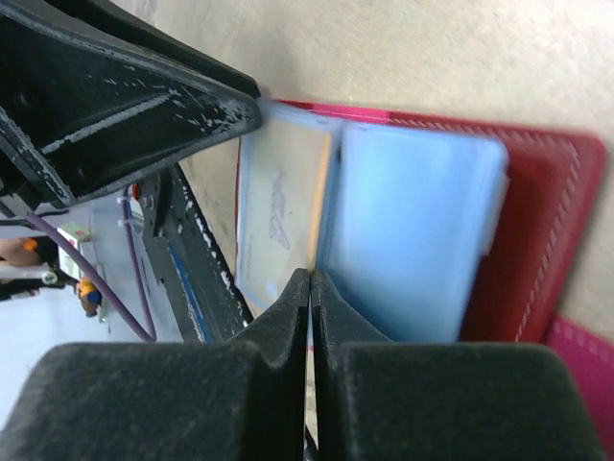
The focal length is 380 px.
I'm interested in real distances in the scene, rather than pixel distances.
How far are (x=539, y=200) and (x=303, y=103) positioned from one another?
0.102 m

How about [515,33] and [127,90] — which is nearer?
[515,33]

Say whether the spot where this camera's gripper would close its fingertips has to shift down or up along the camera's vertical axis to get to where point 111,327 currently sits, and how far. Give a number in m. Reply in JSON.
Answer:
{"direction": "down", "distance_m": 0.163}

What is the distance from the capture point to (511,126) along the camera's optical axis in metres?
0.090

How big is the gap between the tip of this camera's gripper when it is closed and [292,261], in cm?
1.2

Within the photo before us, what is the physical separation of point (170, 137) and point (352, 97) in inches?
2.85

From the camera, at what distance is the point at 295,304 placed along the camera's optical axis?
10.3 cm

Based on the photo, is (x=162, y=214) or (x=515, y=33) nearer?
(x=515, y=33)

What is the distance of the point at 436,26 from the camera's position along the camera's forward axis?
0.342 feet

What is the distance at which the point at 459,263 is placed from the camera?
3.66 inches

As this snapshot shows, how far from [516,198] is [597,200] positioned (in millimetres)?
16

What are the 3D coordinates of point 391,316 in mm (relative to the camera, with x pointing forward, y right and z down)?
(113, 23, 24)

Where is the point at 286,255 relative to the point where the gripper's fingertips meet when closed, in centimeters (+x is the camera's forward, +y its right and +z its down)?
(1.0, -1.0, -0.7)

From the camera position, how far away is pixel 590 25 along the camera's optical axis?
76mm

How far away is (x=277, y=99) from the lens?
0.174 metres

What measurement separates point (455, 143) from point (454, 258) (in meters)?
0.028

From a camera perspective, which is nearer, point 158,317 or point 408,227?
point 408,227

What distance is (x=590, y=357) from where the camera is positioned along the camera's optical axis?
82mm

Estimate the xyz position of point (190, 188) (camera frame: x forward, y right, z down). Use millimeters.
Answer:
(288, -94, -36)

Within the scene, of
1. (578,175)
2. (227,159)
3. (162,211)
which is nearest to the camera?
(578,175)

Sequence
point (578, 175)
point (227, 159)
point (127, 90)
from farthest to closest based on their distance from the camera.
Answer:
point (227, 159), point (127, 90), point (578, 175)

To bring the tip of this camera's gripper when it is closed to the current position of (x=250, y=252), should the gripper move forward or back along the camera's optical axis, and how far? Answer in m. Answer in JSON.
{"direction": "forward", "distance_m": 0.038}

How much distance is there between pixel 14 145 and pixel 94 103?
1.17 inches

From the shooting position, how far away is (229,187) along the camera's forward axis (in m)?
0.227

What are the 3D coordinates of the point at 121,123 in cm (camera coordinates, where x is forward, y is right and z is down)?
(14.0, -7.2, -4.2)

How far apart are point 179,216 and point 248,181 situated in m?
0.145

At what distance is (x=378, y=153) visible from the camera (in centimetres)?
11.1
